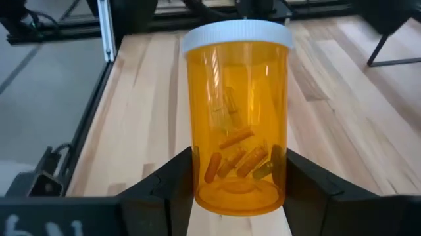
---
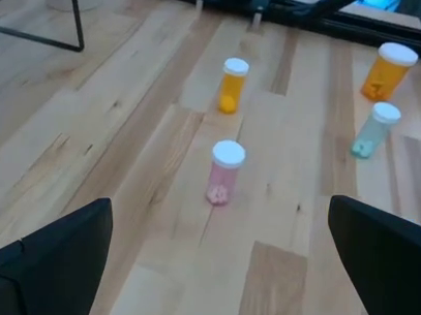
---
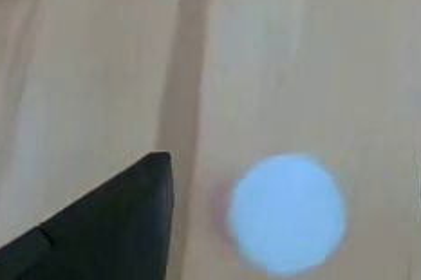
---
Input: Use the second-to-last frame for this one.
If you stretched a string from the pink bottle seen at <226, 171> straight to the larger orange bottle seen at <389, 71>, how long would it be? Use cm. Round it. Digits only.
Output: 30
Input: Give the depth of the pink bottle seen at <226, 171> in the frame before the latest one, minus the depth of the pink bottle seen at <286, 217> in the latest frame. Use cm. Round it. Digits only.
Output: 14
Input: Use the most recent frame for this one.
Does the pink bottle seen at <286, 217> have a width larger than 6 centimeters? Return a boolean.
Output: False
